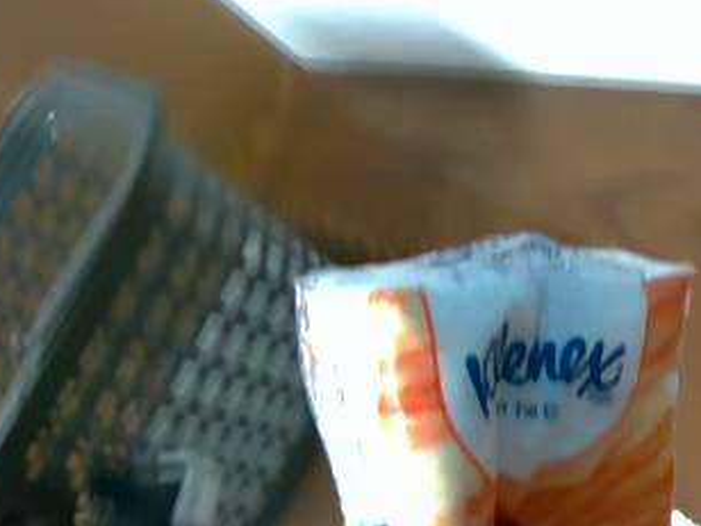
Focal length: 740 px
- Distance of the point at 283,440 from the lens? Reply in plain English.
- Along the camera's viewing axis, the point at 283,440 is 59.8 cm out.
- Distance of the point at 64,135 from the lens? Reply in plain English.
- Along the camera's viewing axis, the point at 64,135 is 67.1 cm out.
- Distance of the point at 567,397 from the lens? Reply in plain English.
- Along the camera's viewing axis, the point at 567,397 is 8.7 cm out.
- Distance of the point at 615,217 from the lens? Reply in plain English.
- Along the camera's viewing axis, the point at 615,217 is 53.8 cm out.
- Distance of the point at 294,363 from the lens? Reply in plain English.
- Along the camera's viewing axis, the point at 294,363 is 57.8 cm out.
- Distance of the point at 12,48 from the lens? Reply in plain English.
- Along the camera's viewing axis, the point at 12,48 is 77.0 cm out.
